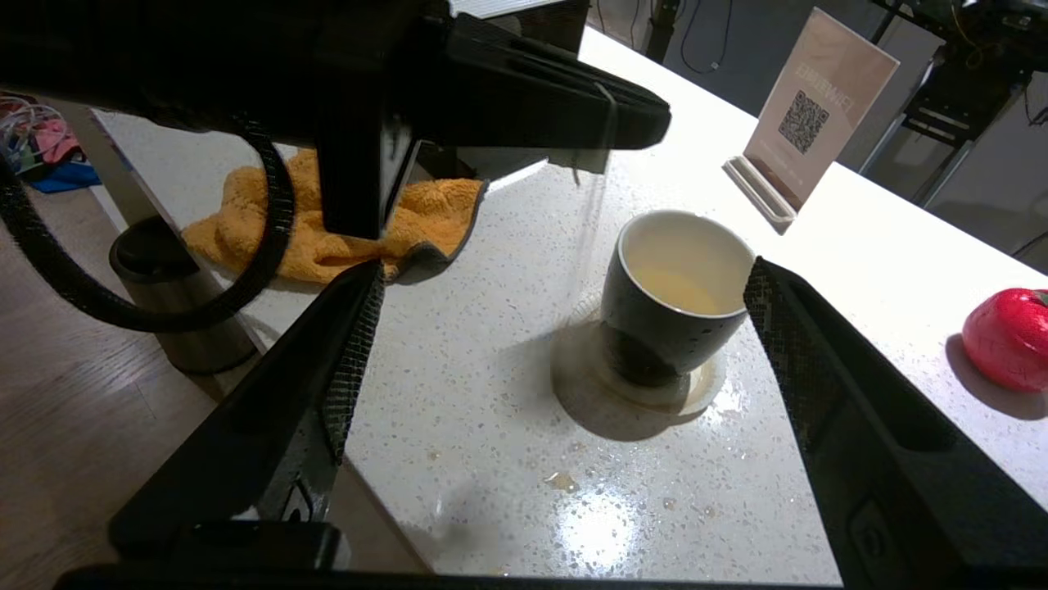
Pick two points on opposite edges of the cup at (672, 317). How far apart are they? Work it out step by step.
Physical size ≈ 11.6 cm
Opposite edges: (663, 385), (687, 213)
Size in pixels = √((687 − 663)² + (385 − 213)²) = 174 px
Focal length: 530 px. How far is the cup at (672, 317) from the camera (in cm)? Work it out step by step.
Depth = focal length × physical size ÷ size in pixels = 530 × 11.6 ÷ 174 = 35.3 cm
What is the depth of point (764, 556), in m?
0.306
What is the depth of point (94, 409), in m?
1.080
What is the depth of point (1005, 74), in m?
1.042
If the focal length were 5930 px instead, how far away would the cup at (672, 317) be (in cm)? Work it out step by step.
Depth = focal length × physical size ÷ size in pixels = 5930 × 11.6 ÷ 174 = 395.3 cm
